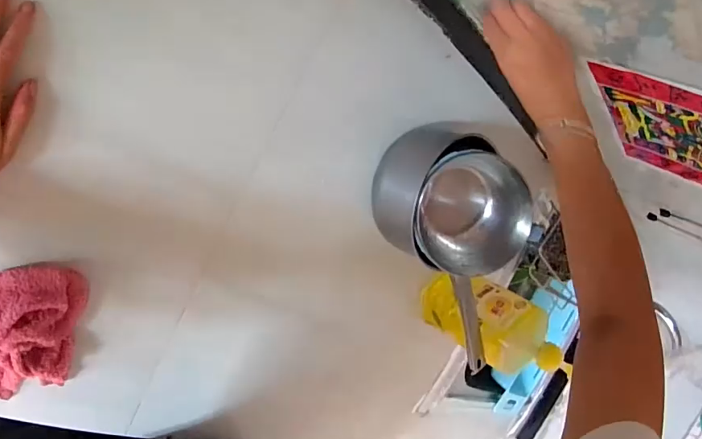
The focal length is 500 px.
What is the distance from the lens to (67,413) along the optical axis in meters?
0.42

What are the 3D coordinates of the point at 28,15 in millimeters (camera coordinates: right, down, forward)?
(-233, -158, 290)

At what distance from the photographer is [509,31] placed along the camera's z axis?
42.3 cm

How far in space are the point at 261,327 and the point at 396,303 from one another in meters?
0.33

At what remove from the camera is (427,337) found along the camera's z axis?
1.02 m

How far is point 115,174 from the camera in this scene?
385 millimetres

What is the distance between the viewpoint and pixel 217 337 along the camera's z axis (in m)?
0.52

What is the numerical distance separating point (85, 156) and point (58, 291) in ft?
0.38

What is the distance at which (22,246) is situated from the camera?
344 mm

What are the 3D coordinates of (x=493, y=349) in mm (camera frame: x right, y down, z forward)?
(190, 166, 617)

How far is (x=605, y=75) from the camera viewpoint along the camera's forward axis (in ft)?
1.58

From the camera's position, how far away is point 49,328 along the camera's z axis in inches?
13.83

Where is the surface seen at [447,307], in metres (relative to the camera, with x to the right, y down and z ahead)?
(0.141, 0.125, 0.699)

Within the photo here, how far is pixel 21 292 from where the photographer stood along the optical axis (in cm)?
34.0
